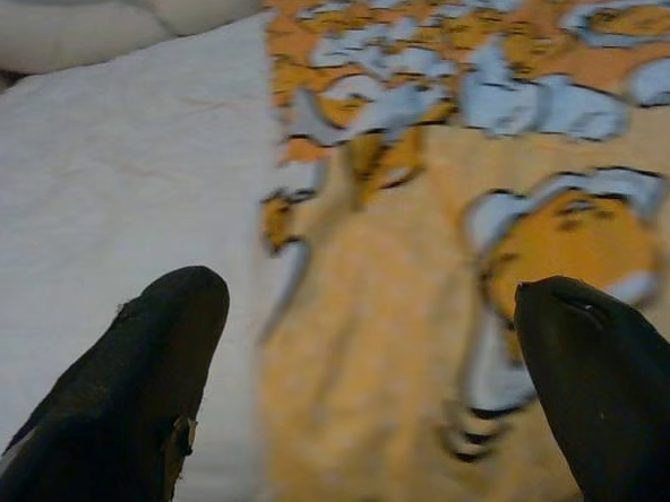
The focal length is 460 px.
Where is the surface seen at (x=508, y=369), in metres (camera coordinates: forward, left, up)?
(0.305, -0.115, -0.079)

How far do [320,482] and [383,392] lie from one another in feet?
0.232

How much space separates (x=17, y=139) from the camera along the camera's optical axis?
33.75 inches

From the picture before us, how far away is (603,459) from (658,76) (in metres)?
0.575

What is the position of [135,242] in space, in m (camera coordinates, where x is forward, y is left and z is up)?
(0.509, 0.220, 0.009)

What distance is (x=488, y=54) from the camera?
609mm

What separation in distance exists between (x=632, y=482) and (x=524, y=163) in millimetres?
394

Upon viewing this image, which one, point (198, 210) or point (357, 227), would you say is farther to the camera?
point (198, 210)

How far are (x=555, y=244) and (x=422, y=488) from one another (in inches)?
7.64

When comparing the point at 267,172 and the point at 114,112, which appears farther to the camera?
the point at 114,112

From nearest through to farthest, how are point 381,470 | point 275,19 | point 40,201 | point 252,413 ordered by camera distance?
point 381,470 < point 252,413 < point 40,201 < point 275,19

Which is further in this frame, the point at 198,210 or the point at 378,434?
the point at 198,210

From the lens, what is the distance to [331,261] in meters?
0.368

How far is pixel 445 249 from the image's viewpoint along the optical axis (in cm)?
35.8

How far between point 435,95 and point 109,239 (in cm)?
40.9

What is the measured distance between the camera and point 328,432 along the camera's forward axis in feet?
0.998

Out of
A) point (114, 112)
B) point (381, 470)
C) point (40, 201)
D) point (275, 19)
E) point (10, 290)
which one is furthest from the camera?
point (275, 19)

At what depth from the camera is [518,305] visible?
10.3 cm

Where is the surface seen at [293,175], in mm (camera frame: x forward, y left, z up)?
(440, 39, 71)

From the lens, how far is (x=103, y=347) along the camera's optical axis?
68 millimetres

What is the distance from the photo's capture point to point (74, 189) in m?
0.642

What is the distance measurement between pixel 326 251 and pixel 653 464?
319mm

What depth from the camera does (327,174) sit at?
0.422 m
